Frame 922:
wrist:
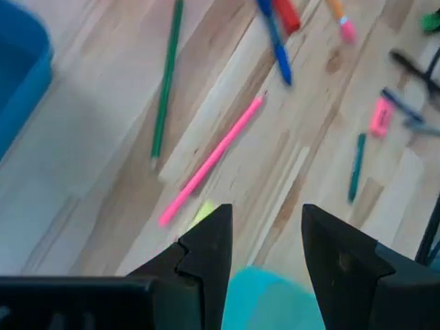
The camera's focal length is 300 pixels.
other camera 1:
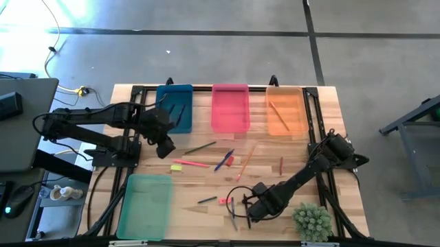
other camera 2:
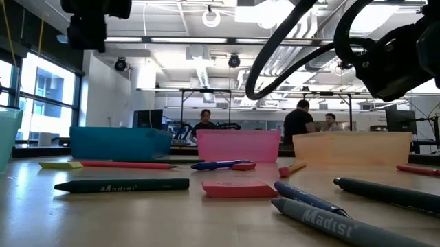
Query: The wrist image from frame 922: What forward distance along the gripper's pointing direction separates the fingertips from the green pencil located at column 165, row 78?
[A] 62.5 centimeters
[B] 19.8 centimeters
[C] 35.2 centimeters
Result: [B] 19.8 centimeters
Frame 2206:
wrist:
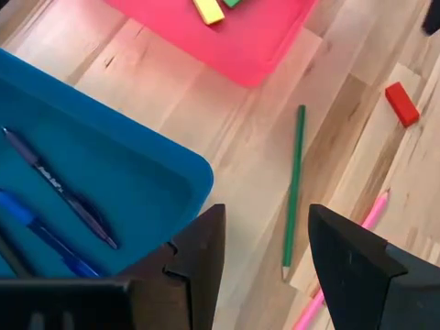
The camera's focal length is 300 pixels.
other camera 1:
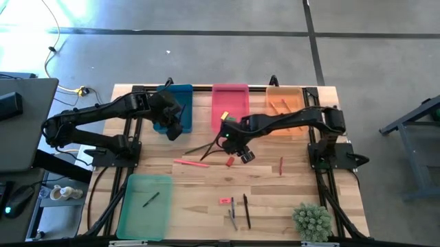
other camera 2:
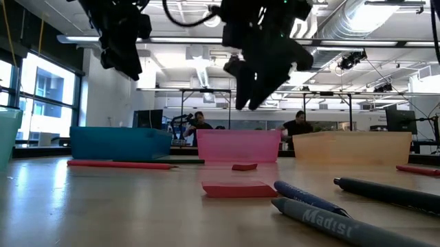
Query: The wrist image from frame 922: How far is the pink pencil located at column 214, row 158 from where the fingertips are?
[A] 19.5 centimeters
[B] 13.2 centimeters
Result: [A] 19.5 centimeters
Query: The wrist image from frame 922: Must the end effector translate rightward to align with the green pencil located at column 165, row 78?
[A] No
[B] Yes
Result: [A] No
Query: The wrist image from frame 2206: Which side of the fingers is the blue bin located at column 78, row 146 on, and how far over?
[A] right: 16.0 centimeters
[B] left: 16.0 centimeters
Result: [B] left: 16.0 centimeters
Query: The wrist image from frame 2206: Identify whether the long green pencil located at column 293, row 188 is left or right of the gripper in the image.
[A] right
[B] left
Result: [A] right
